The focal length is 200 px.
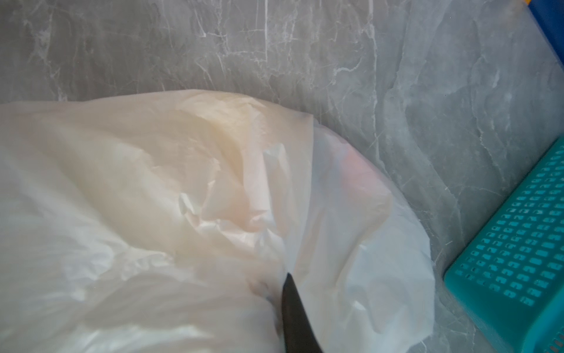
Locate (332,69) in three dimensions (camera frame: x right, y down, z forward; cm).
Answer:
(6.9, -11.7, 24.0)

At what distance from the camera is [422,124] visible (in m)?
0.26

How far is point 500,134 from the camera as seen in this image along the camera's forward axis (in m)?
0.28

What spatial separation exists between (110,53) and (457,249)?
18.95 inches

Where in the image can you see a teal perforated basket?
[518,259]

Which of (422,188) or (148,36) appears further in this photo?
(422,188)

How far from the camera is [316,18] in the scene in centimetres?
23.4

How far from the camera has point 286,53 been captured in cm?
23.0

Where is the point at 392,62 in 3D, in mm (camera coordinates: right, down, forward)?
(149, -131, 252)

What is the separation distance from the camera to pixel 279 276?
0.10 meters

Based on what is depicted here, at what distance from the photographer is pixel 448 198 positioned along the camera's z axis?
273 millimetres

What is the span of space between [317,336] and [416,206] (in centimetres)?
21.2

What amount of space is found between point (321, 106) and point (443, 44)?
191 millimetres

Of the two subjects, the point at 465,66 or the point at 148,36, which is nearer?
the point at 148,36

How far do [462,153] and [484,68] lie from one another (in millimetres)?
115

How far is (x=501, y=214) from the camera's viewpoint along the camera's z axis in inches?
10.71

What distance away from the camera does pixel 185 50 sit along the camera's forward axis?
0.21 metres
